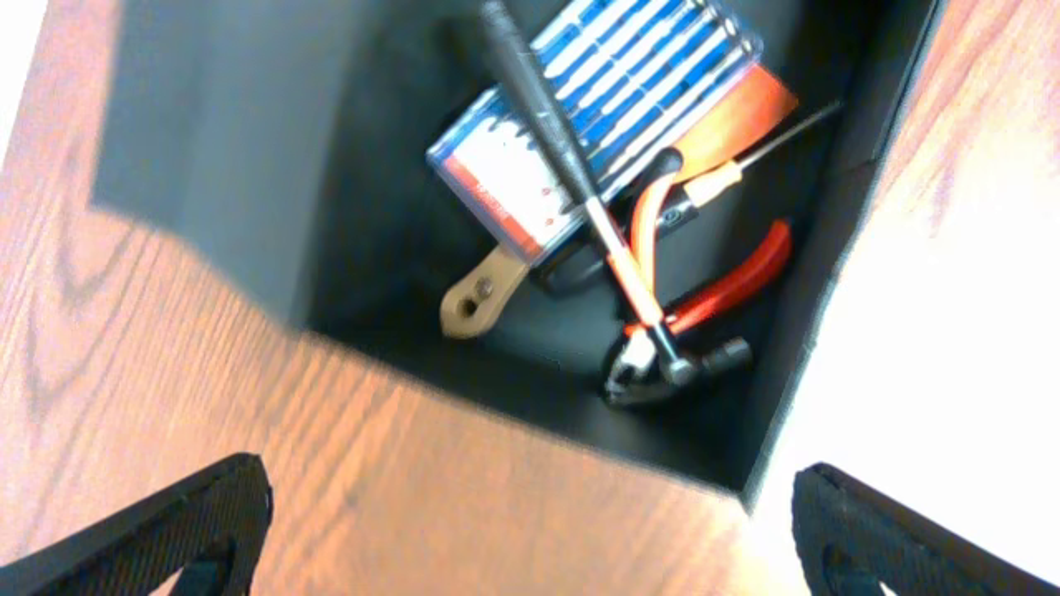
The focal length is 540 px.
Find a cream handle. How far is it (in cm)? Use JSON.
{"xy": [476, 298], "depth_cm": 26.0}
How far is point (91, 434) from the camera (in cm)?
36.6
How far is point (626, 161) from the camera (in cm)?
22.7
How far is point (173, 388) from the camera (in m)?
0.343
